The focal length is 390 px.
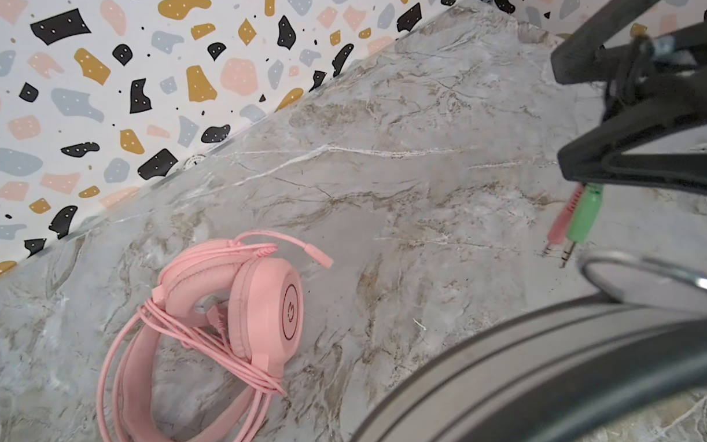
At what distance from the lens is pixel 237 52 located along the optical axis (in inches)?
23.32

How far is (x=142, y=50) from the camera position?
512 millimetres

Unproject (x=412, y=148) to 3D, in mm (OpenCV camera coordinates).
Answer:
(80, -90, 562)

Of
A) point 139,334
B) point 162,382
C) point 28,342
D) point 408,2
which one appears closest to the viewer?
point 139,334

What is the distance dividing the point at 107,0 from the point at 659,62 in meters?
0.529

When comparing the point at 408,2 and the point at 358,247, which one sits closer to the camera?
the point at 358,247

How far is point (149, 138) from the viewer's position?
571 millimetres

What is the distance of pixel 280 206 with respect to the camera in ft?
1.724

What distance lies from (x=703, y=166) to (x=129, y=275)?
0.536 meters

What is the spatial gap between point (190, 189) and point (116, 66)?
0.162 metres

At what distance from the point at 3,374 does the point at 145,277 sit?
18.3cm

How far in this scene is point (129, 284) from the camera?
0.472 m

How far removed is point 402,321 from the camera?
16.14 inches

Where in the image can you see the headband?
[479, 391]

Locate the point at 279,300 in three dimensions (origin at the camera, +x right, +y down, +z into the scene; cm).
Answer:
(-6.7, 6.8, 34.0)

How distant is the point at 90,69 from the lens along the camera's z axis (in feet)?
1.591

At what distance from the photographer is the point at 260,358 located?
33.3 cm

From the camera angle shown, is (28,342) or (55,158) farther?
(55,158)
